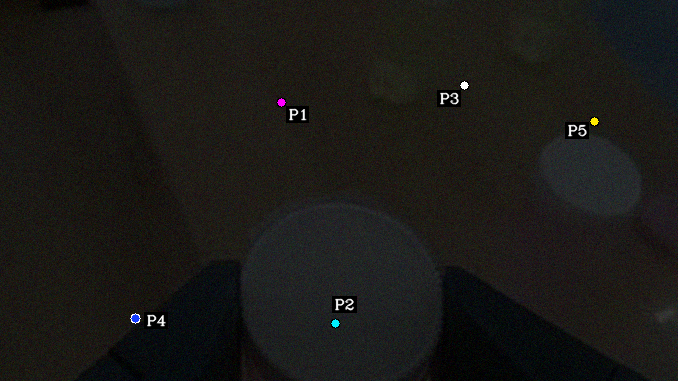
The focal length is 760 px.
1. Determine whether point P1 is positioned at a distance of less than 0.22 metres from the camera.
No.
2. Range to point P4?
Depth: 0.377 metres.
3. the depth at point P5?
It's about 0.300 metres away.
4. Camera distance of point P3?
Its depth is about 0.300 metres.
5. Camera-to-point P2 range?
Point P2 sits about 0.096 metres away.
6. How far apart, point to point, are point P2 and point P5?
Straight line: 0.230 metres.
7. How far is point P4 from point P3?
Somewhere around 0.199 metres.
